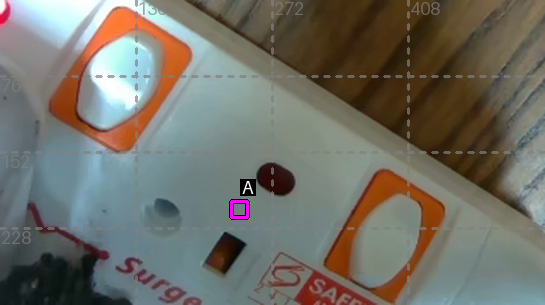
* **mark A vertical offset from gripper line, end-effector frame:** 1 cm up.
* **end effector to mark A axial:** 1 cm.
